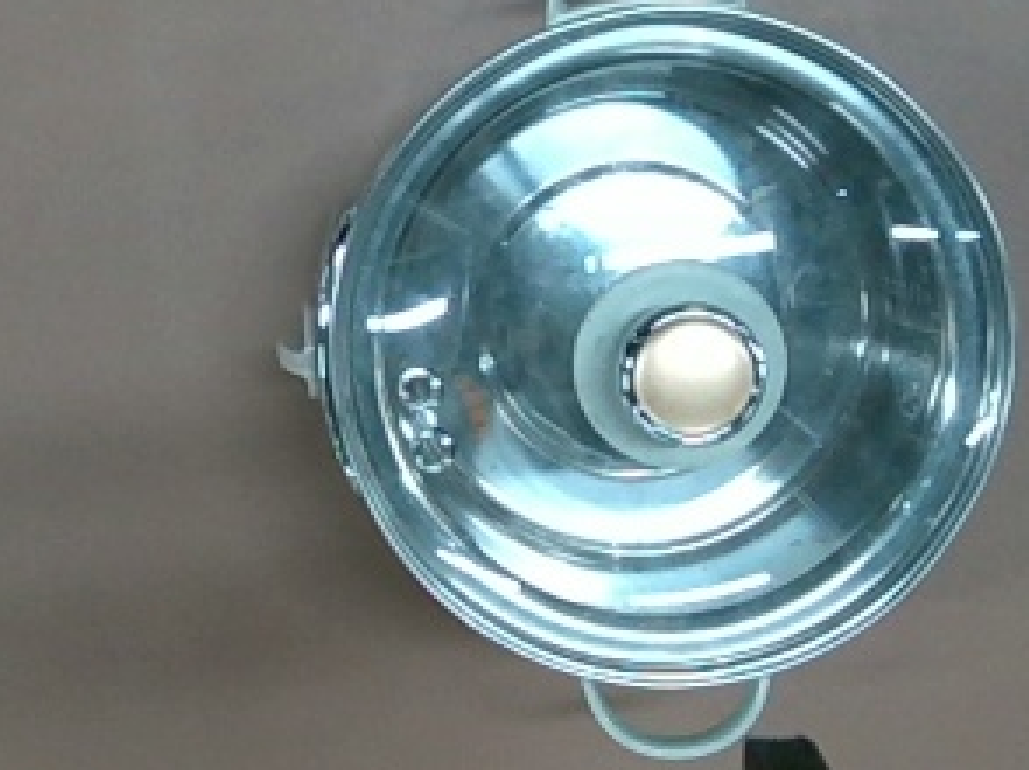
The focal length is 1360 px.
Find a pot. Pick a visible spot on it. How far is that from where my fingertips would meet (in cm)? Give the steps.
Where the fingertips would meet: pixel (346, 764), depth: about 16.4 cm
Pot: pixel (670, 365), depth: about 43.6 cm
Ahead = object depth - fingertip depth = 43.6 - 16.4 = 27.2 cm
Right of the fingertips: about 8.6 cm
Down from the fingertips: about -2.9 cm
Total distance = sqrt(ahead^2 + right^2 + down^2) = sqrt(27.2^2 + 8.6^2 + (-2.9)^2) = 28.7 cm
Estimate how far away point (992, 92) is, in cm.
60.5
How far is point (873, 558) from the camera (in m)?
0.50
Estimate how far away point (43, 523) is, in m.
0.62
